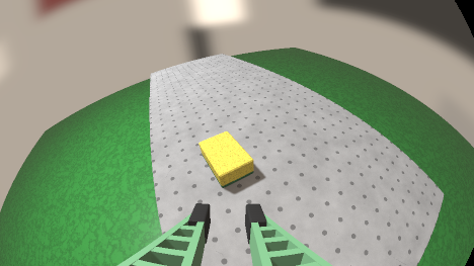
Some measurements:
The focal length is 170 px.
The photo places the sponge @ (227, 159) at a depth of 30.4 centimeters.
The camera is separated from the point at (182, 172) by 34.5 centimeters.
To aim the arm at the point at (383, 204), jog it 29.3 centimeters right and 7.7 centimeters down.
